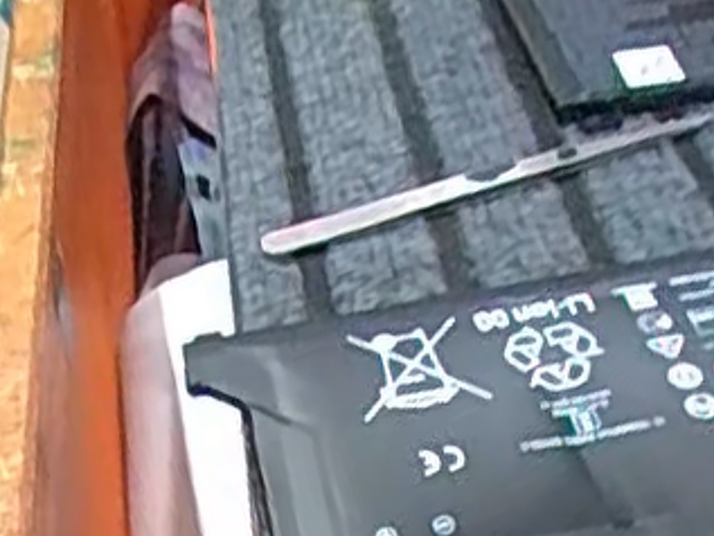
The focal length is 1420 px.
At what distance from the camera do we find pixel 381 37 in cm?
44.9

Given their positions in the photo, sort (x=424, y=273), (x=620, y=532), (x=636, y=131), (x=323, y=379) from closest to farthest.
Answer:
(x=620, y=532), (x=323, y=379), (x=424, y=273), (x=636, y=131)

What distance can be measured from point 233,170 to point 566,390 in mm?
129

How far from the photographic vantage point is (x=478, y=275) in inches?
14.07

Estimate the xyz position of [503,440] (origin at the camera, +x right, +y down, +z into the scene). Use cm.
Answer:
(3.1, 3.6, 30.5)

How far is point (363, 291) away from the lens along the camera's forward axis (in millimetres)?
353

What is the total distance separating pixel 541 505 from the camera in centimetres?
29.0

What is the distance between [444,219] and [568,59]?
0.259ft

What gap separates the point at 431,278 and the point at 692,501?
0.094 metres

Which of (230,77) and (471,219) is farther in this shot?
(230,77)

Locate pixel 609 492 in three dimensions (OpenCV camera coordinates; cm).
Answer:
(5.1, 4.5, 29.2)

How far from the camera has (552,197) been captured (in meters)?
0.378

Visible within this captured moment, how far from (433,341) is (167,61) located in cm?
39.1

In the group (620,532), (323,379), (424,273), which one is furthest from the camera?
(424,273)

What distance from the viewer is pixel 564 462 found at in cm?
29.9

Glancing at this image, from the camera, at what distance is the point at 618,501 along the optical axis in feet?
0.952

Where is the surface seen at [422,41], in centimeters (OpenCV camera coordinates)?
(2.1, -7.1, 44.5)

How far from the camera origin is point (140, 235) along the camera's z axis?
0.641 m

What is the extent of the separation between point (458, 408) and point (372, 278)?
5.6 cm

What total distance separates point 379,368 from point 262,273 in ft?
0.173

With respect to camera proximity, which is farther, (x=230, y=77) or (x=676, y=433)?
(x=230, y=77)

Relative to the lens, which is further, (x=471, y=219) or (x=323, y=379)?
(x=471, y=219)

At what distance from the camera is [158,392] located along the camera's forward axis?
0.475 m
